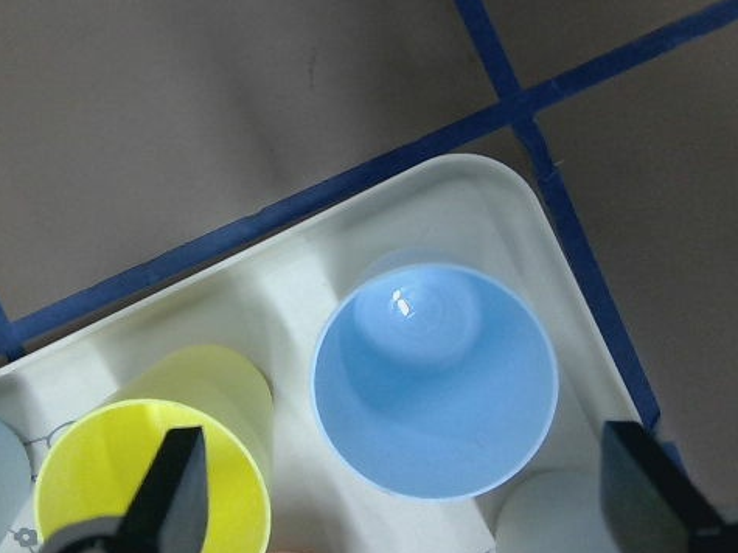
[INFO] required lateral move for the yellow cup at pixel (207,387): left
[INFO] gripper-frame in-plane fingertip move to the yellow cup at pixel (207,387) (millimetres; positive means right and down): -60, 21
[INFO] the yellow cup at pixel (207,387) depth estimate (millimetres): 249
